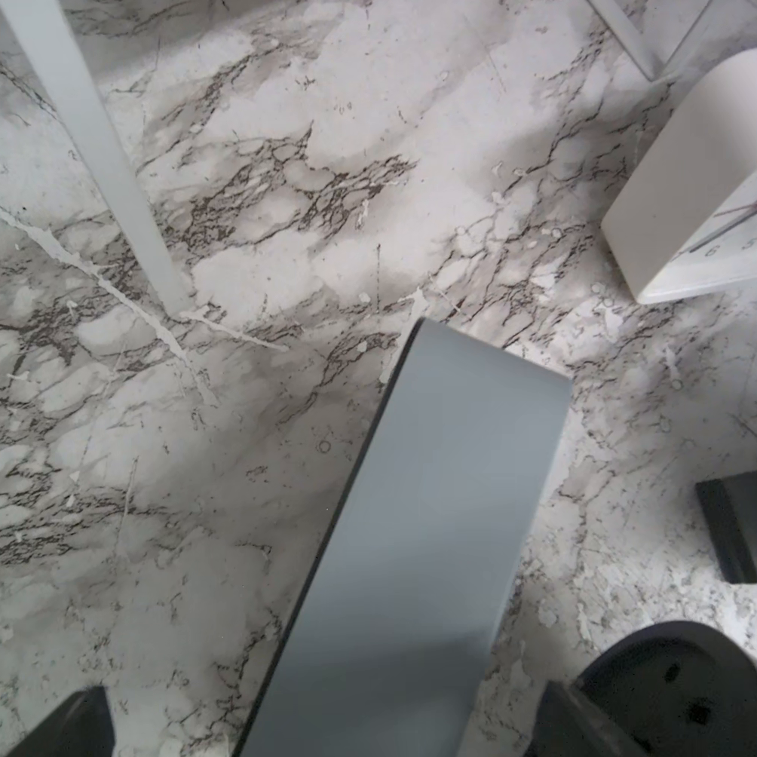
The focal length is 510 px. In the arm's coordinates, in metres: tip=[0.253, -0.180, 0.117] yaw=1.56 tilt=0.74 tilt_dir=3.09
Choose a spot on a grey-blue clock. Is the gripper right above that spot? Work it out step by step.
Grey-blue clock: at (421, 556)
Going straight down, the gripper lands at: (313, 700)
Gap right in the picture ≈ 0.024 m
Gap up in the picture ≈ 0.027 m
Picture right, in the arm's axes = (cos(yaw), sin(yaw)) = (cos(1.56), sin(1.56)) = (0.011, 1.000)
Picture up, in the arm's axes = (-sin(yaw), cos(yaw)) = (-1.000, 0.011)
Move = gap right × picture right + gap up × picture up = 0.024 × (0.011, 1.000) + 0.027 × (-1.000, 0.011) = (-0.027, 0.024) m
Goal = tip + move = (0.253, -0.180) + (-0.027, 0.024) = (0.226, -0.156) m
Distance to move = √((-0.027)² + 0.024²) = 0.036 m
Lined up (within 0.02 m)? 0.036 ≥ 0.02, so no
